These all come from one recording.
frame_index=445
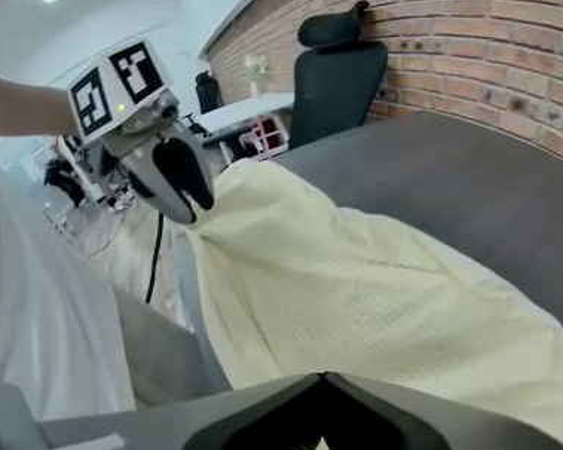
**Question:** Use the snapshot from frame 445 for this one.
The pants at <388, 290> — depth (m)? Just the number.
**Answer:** 0.182

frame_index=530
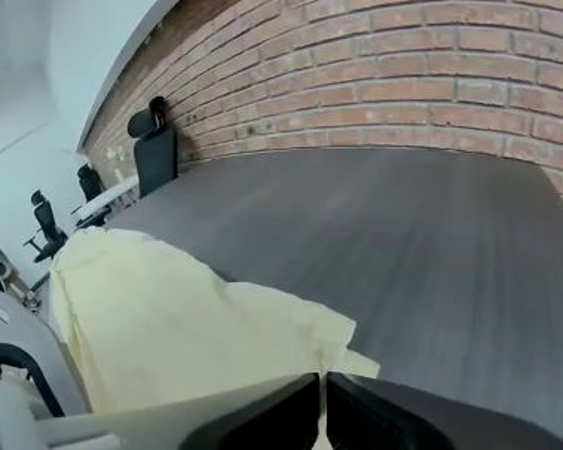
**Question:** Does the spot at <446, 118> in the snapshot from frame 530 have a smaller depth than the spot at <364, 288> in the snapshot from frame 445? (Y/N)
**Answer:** N.

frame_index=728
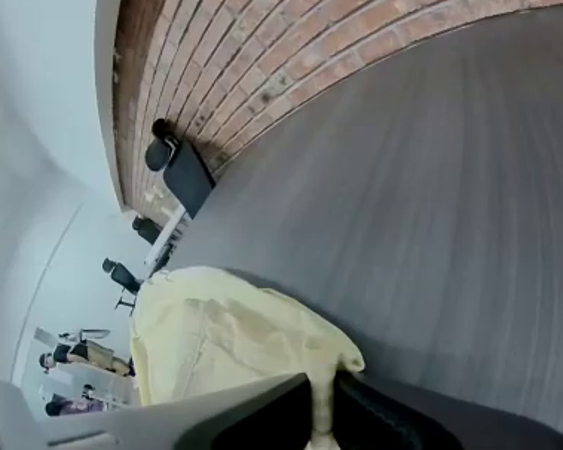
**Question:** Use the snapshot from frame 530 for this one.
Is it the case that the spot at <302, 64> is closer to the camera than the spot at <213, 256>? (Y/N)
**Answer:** N.

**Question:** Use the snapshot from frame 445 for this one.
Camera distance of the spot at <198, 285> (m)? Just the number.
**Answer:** 0.282

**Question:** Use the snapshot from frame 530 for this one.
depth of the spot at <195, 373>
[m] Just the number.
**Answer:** 0.153

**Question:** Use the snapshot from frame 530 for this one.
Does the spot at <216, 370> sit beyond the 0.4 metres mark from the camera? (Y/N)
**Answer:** N.

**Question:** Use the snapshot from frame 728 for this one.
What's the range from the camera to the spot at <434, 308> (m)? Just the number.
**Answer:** 0.090

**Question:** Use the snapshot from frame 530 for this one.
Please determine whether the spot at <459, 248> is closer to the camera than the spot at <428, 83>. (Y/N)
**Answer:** Y.

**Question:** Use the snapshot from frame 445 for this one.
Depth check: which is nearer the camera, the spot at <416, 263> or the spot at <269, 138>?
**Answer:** spot at <416, 263>

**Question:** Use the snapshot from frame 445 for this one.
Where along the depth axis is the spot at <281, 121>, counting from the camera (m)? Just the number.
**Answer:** 1.277

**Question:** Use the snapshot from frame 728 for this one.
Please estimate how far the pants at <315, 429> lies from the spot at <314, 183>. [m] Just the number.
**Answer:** 0.246

